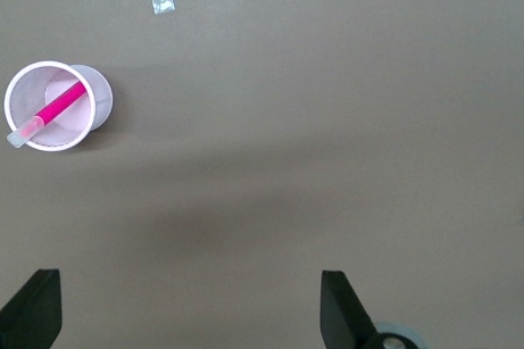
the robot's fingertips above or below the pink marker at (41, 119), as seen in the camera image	below
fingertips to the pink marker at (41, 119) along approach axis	11 inches
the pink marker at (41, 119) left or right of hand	left
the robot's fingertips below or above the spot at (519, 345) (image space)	above
